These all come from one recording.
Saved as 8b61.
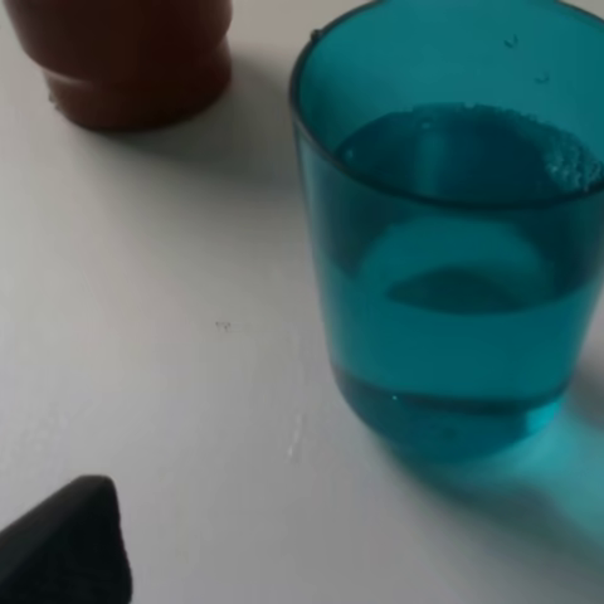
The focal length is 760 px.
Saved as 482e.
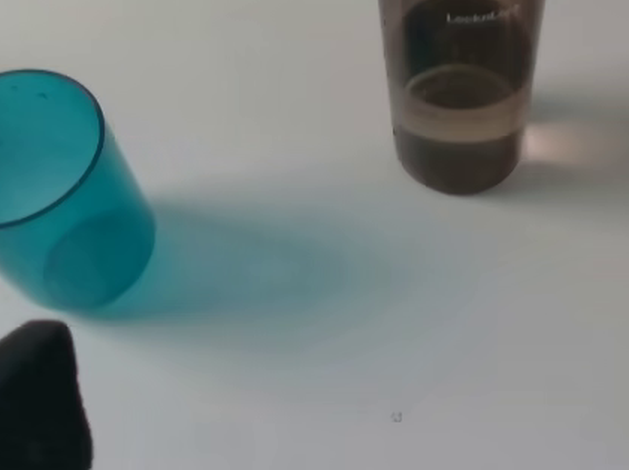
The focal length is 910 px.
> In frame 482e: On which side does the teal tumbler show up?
left
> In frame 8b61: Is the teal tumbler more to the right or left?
right
